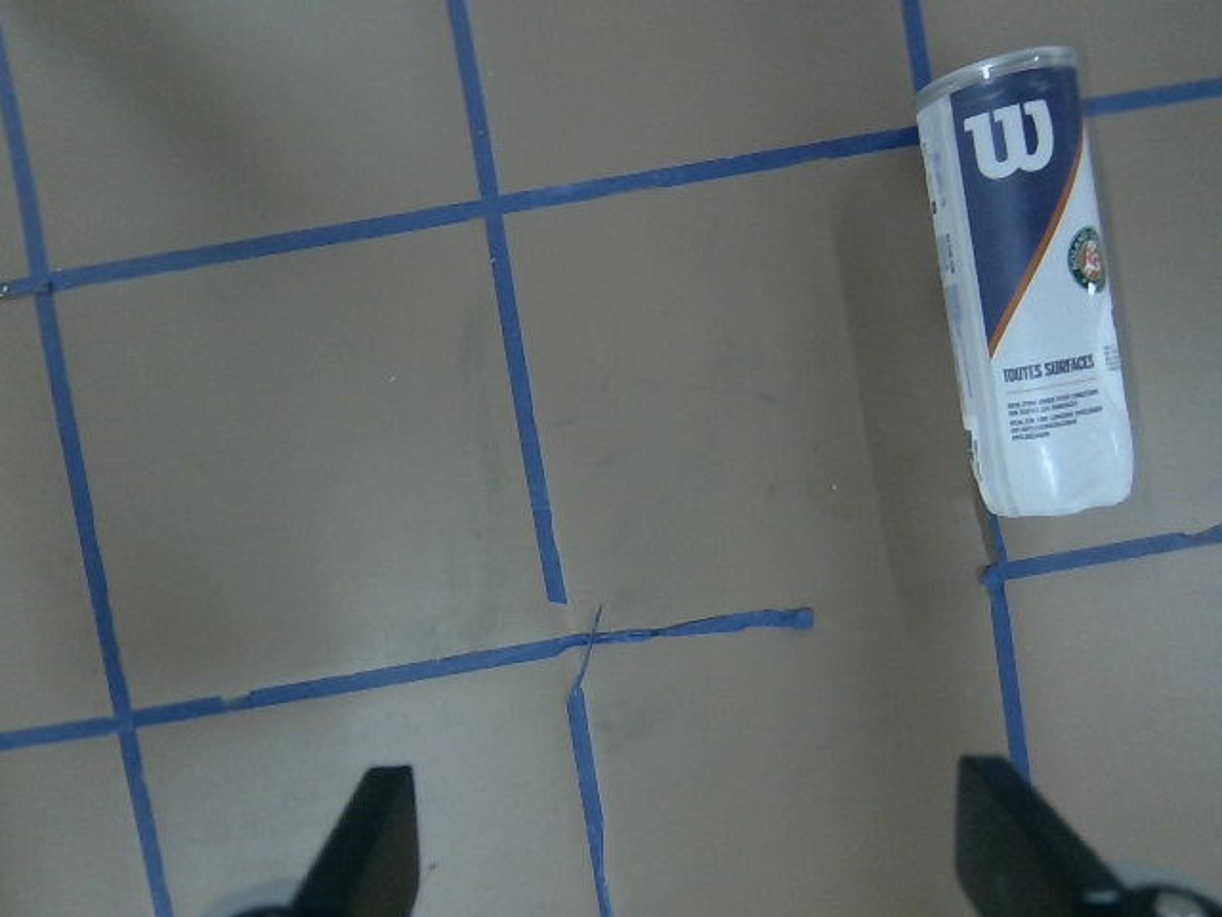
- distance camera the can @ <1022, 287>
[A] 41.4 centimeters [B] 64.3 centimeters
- A
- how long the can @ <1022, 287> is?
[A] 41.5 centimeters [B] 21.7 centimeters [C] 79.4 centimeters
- B
